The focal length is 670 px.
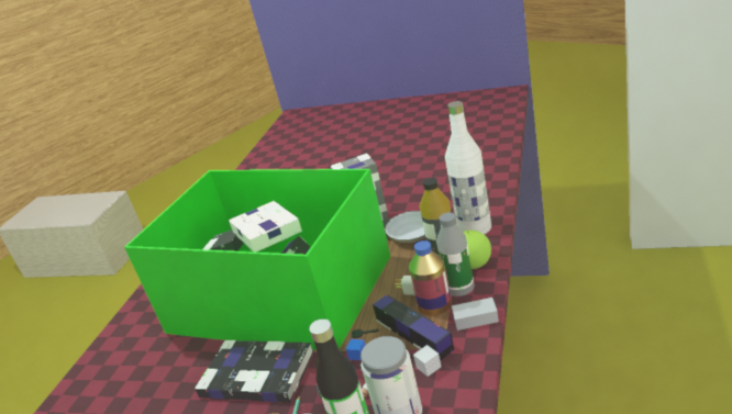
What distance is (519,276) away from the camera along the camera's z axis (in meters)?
2.543

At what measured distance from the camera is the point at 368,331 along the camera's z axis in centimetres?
126.2

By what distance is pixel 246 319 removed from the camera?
1.277m

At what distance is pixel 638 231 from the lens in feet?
8.147

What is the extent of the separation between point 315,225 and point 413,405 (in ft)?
1.840

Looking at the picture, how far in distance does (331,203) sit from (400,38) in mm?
914

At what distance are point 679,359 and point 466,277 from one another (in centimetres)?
112.9

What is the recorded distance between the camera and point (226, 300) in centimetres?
126.8

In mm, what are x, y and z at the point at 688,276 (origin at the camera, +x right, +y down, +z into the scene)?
(1150, 247, 2336)

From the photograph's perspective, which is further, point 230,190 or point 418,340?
point 230,190

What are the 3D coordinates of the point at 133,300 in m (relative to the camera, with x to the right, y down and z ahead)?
(-0.528, 0.212, 1.536)

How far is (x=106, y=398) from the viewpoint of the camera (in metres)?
1.268

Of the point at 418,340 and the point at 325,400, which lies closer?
the point at 325,400

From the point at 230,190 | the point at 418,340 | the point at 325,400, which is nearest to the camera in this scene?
the point at 325,400

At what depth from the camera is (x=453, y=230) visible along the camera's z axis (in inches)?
48.69

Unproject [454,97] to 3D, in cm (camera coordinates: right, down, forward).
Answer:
(29.0, -36.0, 216.7)

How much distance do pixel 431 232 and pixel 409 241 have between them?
101 mm

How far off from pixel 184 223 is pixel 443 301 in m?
0.586

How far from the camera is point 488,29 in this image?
6.774 feet

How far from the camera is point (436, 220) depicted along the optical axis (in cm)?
135.0

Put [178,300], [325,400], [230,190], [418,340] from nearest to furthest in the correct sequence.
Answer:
[325,400] < [418,340] < [178,300] < [230,190]

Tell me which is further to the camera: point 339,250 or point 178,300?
point 178,300

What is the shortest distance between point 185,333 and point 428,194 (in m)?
0.570
